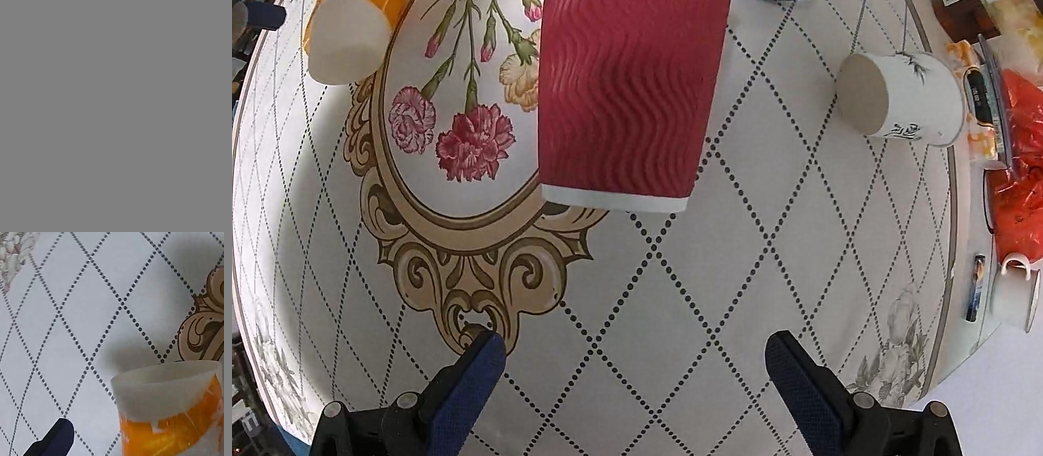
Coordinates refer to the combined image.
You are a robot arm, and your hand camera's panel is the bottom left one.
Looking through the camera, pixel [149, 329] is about 0.201 meters away.
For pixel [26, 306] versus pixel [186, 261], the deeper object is pixel [26, 306].
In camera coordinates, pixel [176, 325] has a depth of 0.191 meters.
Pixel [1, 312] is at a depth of 0.272 meters.
